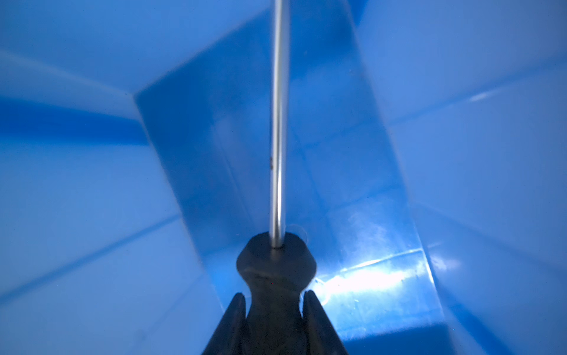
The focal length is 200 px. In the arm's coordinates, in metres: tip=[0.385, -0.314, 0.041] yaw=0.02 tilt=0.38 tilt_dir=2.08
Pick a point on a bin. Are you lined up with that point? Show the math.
Bin: at (91, 184)
Where the gripper would land: (283, 268)
Gap right in the picture ≈ -0.080 m
Gap up in the picture ≈ 0.052 m
Picture right, in the arm's axes = (cos(yaw), sin(yaw)) = (cos(0.02), sin(0.02)) = (1.000, 0.020)
Picture up, in the arm's axes = (-sin(yaw), cos(yaw)) = (-0.020, 1.000)
Move = gap right × picture right + gap up × picture up = -0.080 × (1.000, 0.020) + 0.052 × (-0.020, 1.000) = (-0.081, 0.050) m
Target = tip + move = (0.385, -0.314) + (-0.081, 0.050) = (0.304, -0.264) m
Distance to move = √((-0.081)² + 0.050²) = 0.095 m
Lined up (within 0.02 m)? 0.095 ≥ 0.02, so no
